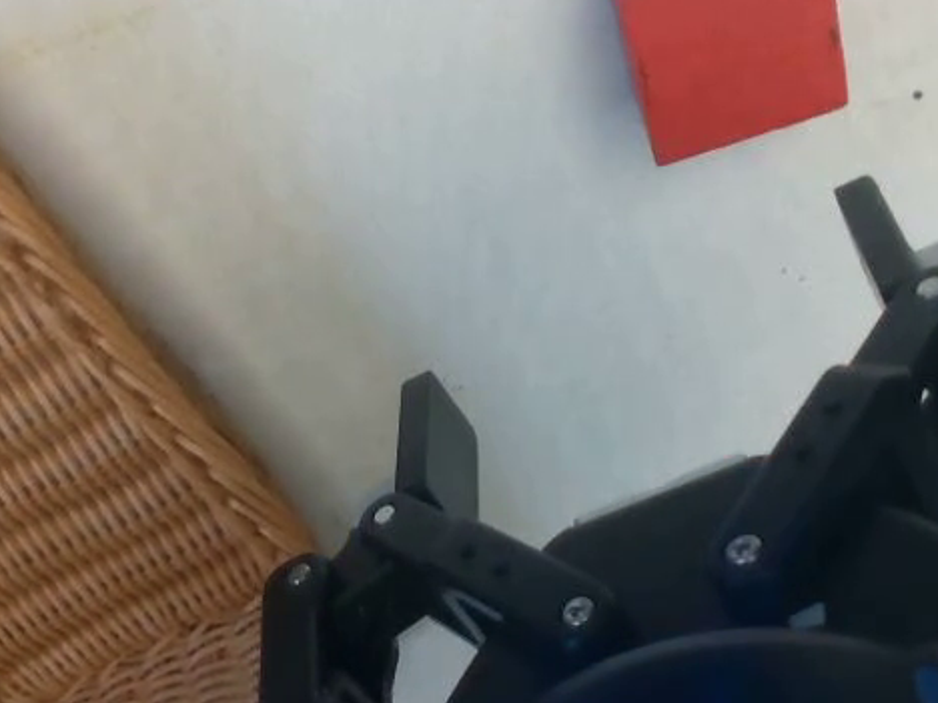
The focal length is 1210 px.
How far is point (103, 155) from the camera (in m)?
0.36
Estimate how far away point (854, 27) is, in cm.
34.5
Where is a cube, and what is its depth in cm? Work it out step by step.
Pixel: (730, 53)
Endpoints: (631, 71), (838, 23)
Span in pixels = √((838 − 631)² + (71 − 23)²) = 212 px
Real span ≈ 5.0 cm
Distance = focal length × real span / span in pixels = 1210 × 5.0 / 212 = 28.5 cm
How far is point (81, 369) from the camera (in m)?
0.39
